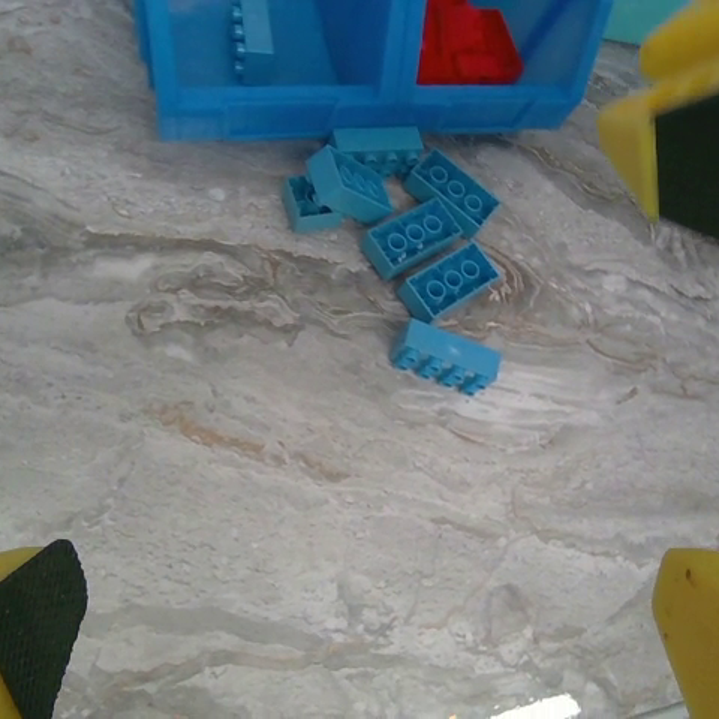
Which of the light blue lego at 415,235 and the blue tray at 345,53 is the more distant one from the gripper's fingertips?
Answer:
The blue tray.
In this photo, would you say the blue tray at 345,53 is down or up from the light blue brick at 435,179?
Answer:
Up.
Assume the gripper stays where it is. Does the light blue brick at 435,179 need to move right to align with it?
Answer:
No.
